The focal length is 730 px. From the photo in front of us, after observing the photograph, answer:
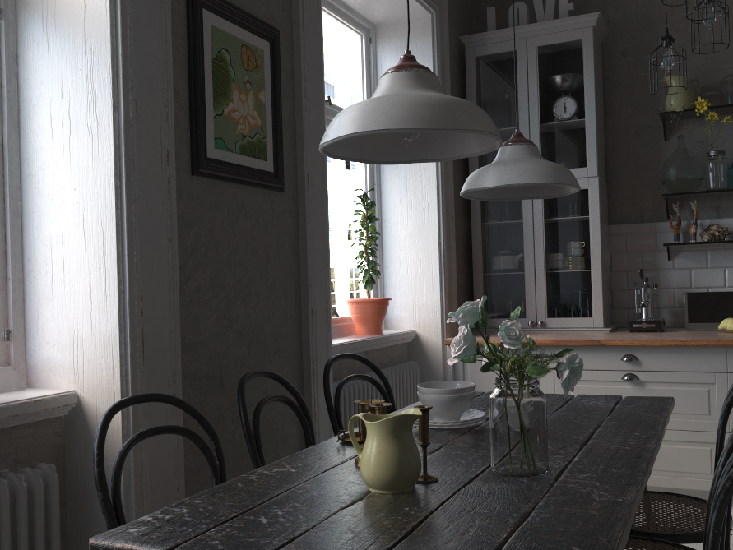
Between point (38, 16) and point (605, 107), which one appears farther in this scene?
point (605, 107)

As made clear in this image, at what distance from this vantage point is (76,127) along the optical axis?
2087 millimetres

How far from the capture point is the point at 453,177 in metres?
4.56

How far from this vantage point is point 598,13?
168 inches

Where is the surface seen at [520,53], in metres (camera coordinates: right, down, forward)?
(0.96, -1.37, 4.50)

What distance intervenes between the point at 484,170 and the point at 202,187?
898mm

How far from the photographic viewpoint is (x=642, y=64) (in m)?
4.56

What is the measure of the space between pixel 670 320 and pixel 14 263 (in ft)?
12.2

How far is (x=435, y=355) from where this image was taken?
14.0 ft

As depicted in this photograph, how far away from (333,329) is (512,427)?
7.53 ft

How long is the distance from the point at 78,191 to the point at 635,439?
1.70 meters

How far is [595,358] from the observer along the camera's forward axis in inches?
152

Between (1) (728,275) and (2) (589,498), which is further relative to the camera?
(1) (728,275)

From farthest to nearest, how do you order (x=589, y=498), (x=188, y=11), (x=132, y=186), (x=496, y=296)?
(x=496, y=296) → (x=188, y=11) → (x=132, y=186) → (x=589, y=498)

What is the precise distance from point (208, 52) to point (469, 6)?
3.06 m

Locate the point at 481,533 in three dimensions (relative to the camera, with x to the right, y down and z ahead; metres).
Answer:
(0.20, 0.46, 1.28)

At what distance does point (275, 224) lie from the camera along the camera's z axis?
273cm

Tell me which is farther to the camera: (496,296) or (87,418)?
(496,296)

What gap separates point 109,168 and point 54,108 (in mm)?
277

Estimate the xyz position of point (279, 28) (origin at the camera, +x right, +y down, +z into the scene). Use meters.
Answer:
(-0.33, -0.94, 2.81)

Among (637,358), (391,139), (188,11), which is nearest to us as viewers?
(391,139)

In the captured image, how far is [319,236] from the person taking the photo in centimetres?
297

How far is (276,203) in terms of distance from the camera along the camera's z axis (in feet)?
8.99
